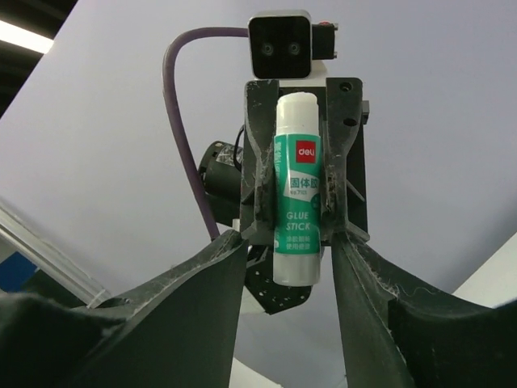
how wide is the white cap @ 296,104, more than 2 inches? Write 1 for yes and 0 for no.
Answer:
0
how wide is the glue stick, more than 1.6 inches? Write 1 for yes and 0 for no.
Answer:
0
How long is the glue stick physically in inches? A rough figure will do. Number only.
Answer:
3
